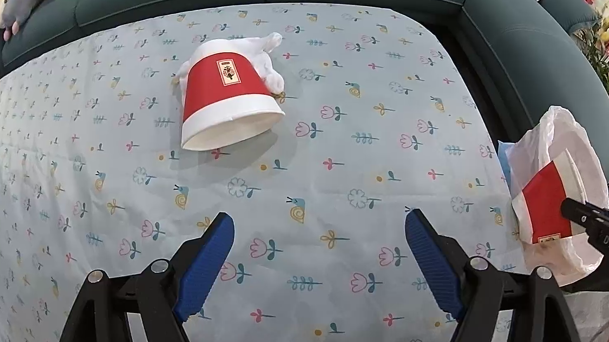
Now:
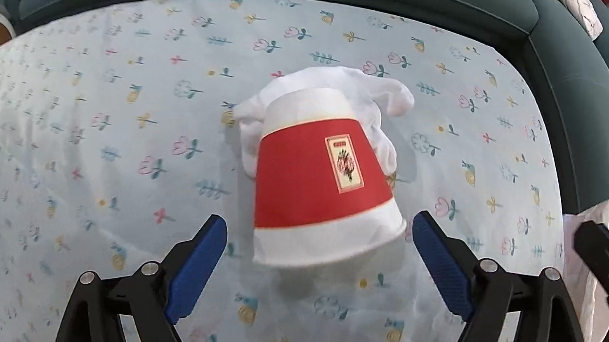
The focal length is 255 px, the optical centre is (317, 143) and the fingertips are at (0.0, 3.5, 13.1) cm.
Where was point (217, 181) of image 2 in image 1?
[167, 117]
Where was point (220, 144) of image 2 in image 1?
[169, 96]
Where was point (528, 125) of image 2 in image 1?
[425, 55]
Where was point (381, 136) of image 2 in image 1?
[271, 72]
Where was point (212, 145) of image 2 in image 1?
[164, 98]
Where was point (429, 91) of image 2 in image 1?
[317, 43]
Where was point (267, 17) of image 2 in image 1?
[202, 22]
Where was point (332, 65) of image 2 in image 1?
[240, 39]
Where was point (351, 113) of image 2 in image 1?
[237, 51]
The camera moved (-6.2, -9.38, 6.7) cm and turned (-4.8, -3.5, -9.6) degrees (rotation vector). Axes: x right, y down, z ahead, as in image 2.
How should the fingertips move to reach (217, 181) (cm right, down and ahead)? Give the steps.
Match in image 1: (167, 117)
Lens distortion: too large to triangulate
Depth ~ 15.9 cm
Right of the camera ~ -6.7 cm
Down from the camera ~ 2.6 cm
Offset = (right, down, depth) - fingertips = (-6.7, 2.6, 15.9) - (0.0, 3.5, 13.1) = (-6.7, -0.9, 2.8) cm
Is that point where the fingertips would close? no
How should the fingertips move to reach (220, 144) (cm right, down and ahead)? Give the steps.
Match in image 1: (169, 96)
Lens distortion: too large to triangulate
Depth ~ 17.0 cm
Right of the camera ~ -6.9 cm
Down from the camera ~ 0.0 cm
Offset = (right, down, depth) - fingertips = (-6.9, 0.0, 17.0) - (0.0, 3.5, 13.1) = (-6.9, -3.5, 3.9) cm
Is that point where the fingertips would close? no
